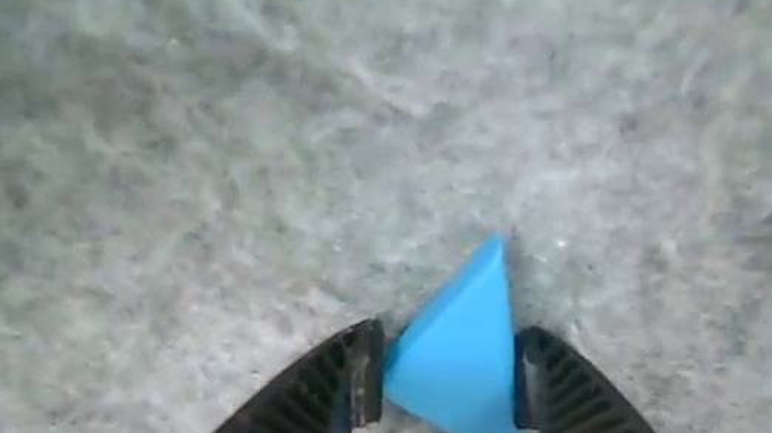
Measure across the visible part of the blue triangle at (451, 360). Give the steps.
Actual size ≈ 2.3 cm
Edge pixels: (385, 367), (515, 354)
Size in the image = sqrt((515 - 385)^2 + (367 - 354)^2) = 131 px
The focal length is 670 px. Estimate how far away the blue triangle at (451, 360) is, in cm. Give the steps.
Distance from the camera = focal length * actual size / size in the image = 670 * 2.3 / 131 = 11.8 cm
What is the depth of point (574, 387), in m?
0.108
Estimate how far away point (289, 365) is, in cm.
11.1
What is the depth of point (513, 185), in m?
0.107
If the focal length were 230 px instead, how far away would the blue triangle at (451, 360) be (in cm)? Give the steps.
Distance from the camera = focal length * actual size / size in the image = 230 * 2.3 / 131 = 4.0 cm
